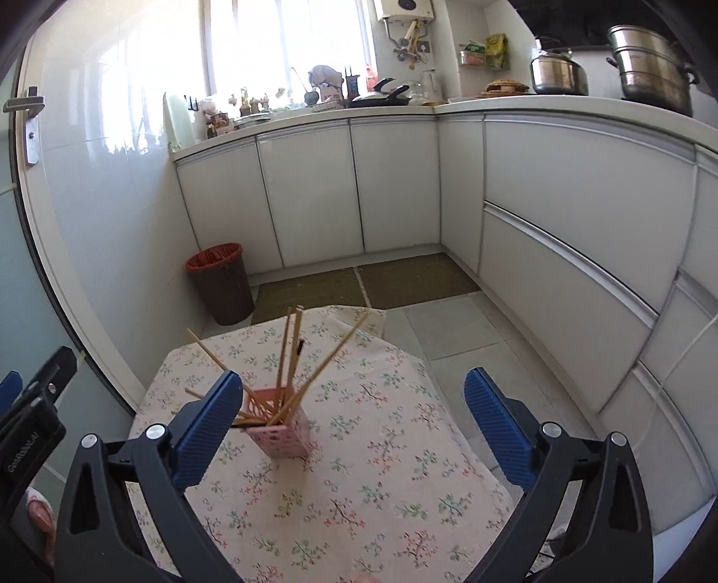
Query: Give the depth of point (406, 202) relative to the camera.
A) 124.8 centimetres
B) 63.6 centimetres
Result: A
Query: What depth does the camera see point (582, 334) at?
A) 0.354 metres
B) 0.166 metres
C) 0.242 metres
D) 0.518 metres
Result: D
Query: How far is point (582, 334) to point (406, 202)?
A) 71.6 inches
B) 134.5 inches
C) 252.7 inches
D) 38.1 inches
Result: D
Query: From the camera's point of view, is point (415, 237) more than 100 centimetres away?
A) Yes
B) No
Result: A
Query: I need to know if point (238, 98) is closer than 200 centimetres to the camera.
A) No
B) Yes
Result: B
